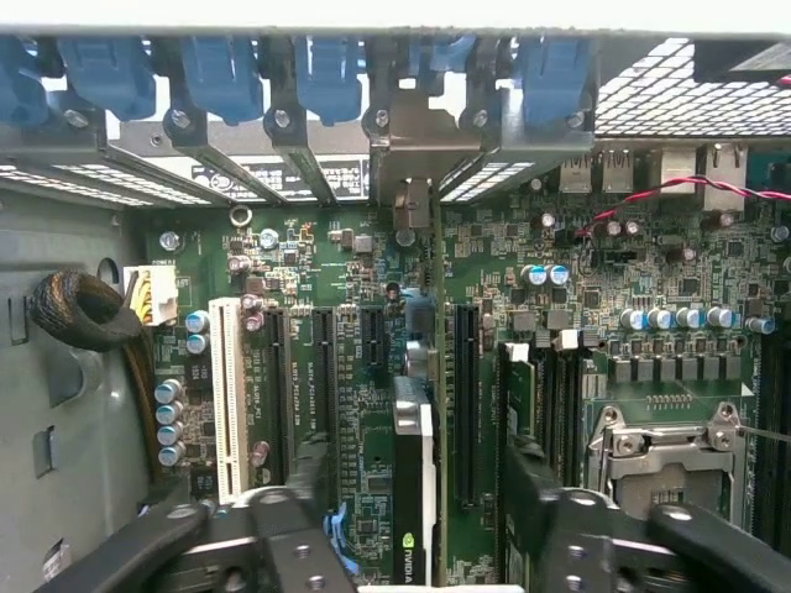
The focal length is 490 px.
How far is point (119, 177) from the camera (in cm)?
12.9
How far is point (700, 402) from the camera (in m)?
0.22
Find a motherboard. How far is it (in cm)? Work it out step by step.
Pixel: (606, 342)
Edge pixels: (163, 404), (760, 368)
Apparent size = √((760 - 163)² + (404 - 368)²) = 598 px
Actual size ≈ 26.9 cm
Distance = focal length · actual size / apparent size = 490 · 26.9 / 598 = 22.0 cm
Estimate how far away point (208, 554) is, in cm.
8.3
